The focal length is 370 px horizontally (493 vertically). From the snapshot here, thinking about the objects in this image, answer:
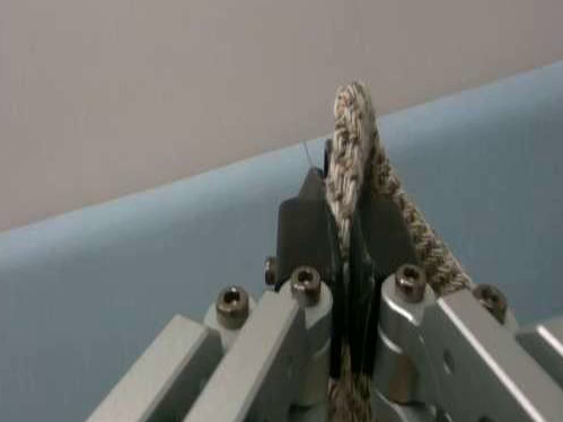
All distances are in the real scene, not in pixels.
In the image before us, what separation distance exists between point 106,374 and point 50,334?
10.0 cm

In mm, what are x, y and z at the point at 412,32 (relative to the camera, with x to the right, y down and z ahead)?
(231, -236, 627)

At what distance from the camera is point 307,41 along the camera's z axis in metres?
0.64

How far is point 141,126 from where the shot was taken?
0.67m

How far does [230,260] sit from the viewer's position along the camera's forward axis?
0.58 meters

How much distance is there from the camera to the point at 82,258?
23.32 inches

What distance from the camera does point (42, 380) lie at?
0.61 m

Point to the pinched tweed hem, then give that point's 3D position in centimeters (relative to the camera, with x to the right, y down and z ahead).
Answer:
(353, 165), at (2.5, -1.2, 12.4)

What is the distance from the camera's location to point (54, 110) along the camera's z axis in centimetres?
66.4

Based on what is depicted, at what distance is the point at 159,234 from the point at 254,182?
0.16m

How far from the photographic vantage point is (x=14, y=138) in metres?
0.68

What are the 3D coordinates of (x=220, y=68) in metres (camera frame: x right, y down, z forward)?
(-0.107, -0.189, 0.647)

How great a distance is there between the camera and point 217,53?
2.105 ft

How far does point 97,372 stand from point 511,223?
0.70 metres

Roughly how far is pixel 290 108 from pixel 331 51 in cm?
10.5
